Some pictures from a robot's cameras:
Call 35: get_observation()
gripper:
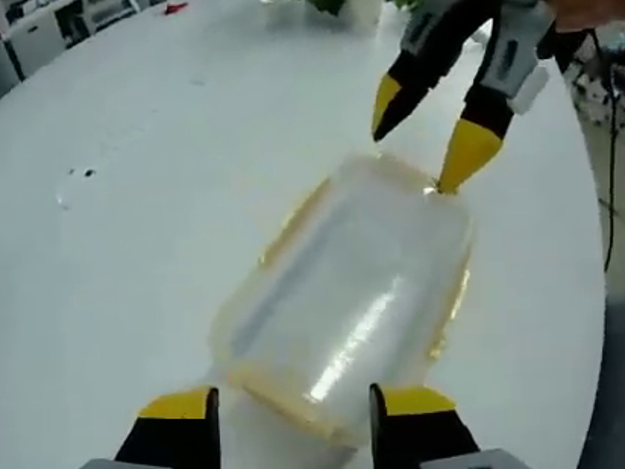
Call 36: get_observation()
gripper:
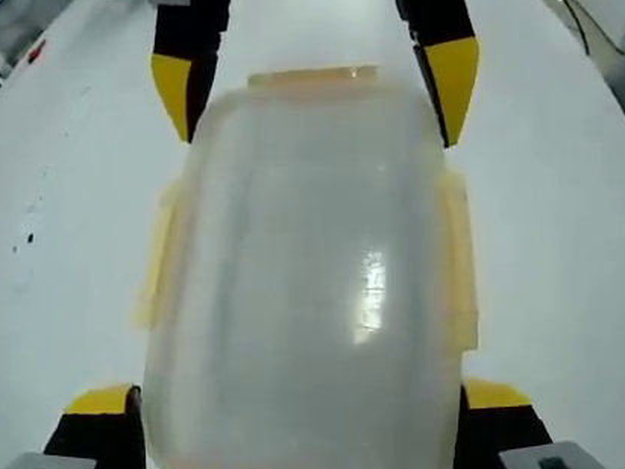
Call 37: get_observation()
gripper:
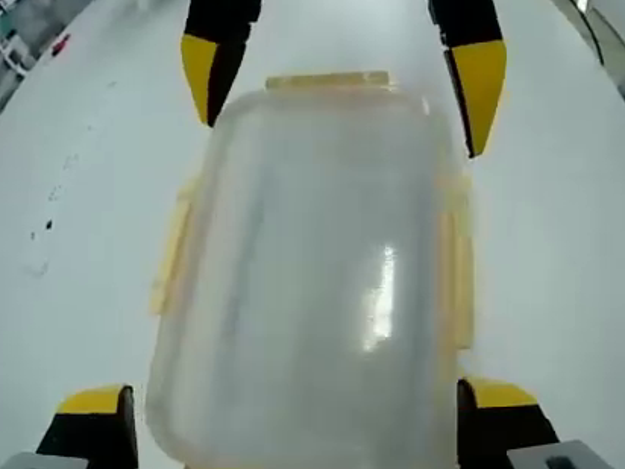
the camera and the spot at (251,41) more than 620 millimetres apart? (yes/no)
No
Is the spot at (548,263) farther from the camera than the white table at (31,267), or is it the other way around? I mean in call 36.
white table at (31,267)
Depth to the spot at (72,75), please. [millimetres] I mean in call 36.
346
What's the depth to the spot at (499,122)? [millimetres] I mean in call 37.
201
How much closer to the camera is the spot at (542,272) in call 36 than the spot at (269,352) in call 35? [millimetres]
60
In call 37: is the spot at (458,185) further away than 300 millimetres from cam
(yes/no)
No
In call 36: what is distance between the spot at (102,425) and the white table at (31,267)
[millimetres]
258
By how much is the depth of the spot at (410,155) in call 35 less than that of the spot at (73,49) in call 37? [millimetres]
137
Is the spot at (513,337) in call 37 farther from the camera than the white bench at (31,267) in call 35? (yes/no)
No
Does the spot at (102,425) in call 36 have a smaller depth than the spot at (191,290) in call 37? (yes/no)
Yes
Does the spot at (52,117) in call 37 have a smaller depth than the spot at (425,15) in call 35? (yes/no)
No
